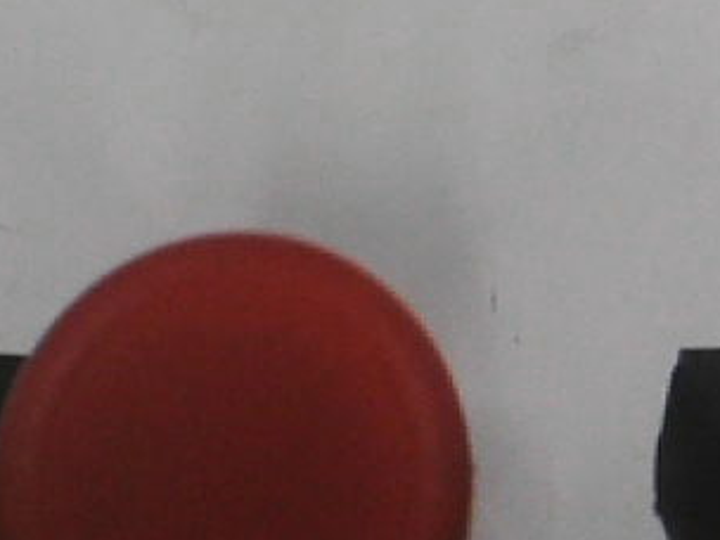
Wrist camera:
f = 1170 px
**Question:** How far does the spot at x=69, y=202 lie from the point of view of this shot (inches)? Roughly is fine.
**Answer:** 7 in or so.

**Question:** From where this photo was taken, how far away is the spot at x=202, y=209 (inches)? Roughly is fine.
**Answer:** Close to 7 in.

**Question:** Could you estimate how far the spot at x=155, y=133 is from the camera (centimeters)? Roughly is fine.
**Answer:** It's about 18 cm away.

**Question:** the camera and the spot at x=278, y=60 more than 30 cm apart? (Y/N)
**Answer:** N

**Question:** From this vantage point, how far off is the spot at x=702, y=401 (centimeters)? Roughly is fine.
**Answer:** About 11 cm from the camera.

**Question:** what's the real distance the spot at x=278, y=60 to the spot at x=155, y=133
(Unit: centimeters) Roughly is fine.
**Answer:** I'd say 2 cm.

